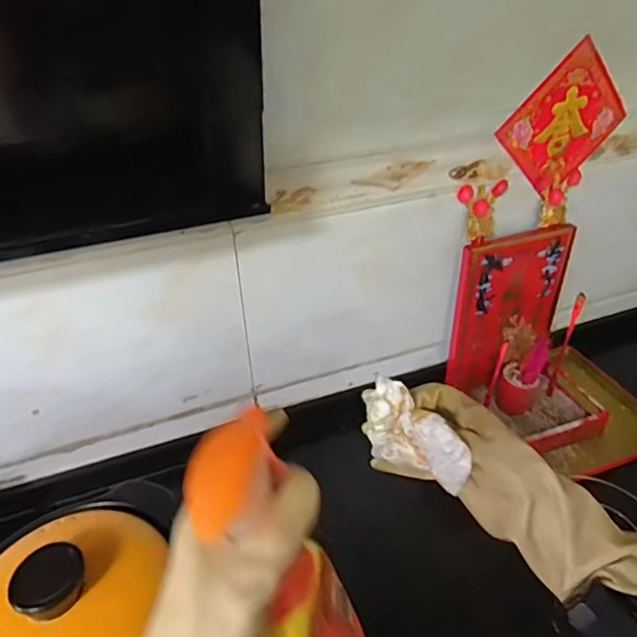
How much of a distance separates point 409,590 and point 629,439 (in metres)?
0.477

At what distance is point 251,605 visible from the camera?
0.282m

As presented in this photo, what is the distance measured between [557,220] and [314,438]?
20.34 inches

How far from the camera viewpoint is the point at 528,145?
0.715 m

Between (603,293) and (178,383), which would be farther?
(603,293)

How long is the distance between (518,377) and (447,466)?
523 mm

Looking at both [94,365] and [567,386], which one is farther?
[567,386]

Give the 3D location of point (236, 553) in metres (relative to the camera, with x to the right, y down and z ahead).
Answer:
(-0.046, 0.131, 0.290)

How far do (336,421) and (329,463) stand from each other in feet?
0.207

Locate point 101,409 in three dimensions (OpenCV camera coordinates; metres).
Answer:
(-0.314, 0.128, 0.725)

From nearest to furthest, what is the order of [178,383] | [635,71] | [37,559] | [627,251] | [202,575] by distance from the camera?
[202,575] → [37,559] → [178,383] → [627,251] → [635,71]

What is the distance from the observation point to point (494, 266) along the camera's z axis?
31.52 inches

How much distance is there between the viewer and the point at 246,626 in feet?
0.917

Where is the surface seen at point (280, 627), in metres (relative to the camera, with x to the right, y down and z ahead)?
(-0.024, 0.195, 0.333)

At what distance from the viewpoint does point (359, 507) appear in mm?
752

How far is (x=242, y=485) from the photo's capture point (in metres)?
0.308

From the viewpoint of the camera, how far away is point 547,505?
0.414 meters

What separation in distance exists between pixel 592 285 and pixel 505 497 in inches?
47.40

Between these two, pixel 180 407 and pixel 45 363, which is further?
pixel 180 407

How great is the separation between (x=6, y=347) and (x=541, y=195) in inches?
31.65

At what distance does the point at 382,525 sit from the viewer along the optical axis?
0.746 metres

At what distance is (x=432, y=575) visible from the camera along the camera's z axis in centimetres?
72.4

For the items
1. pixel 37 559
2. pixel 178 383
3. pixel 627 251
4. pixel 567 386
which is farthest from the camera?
pixel 627 251
